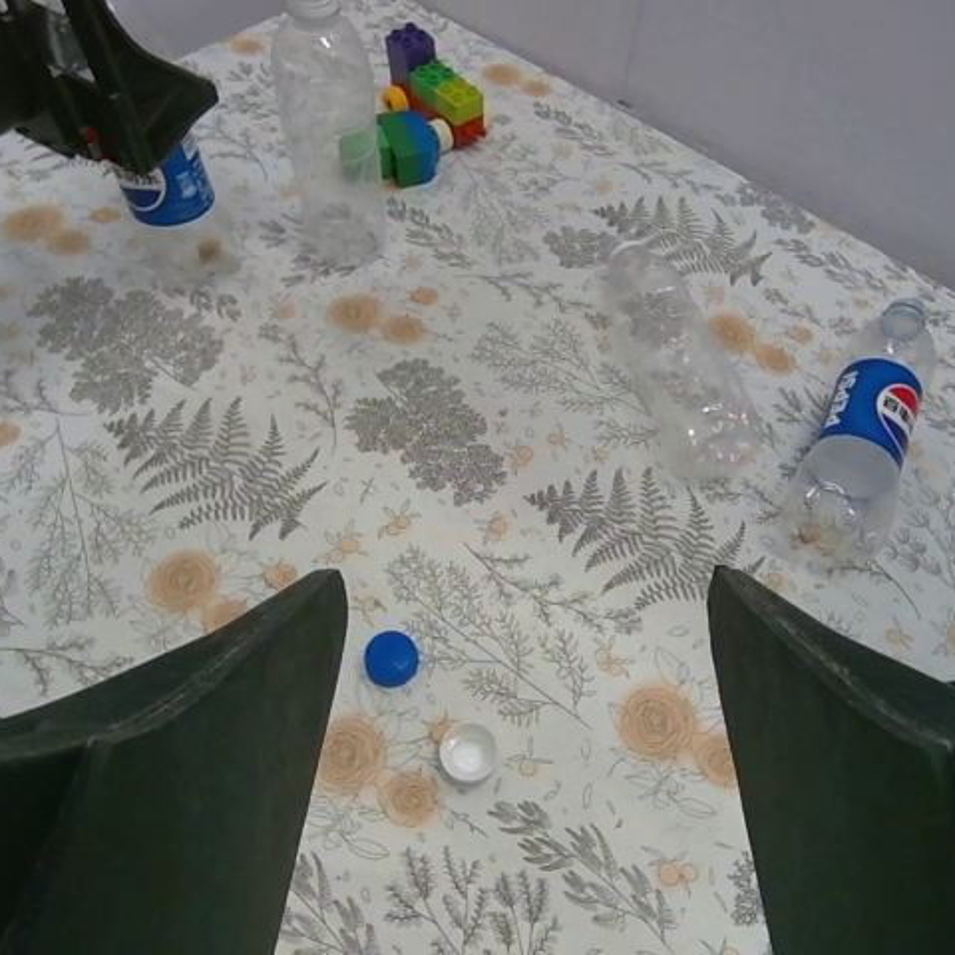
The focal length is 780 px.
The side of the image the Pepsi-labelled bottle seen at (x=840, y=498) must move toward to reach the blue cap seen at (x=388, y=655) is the left.
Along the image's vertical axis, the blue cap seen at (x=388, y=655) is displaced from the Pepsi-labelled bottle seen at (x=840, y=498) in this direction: down.
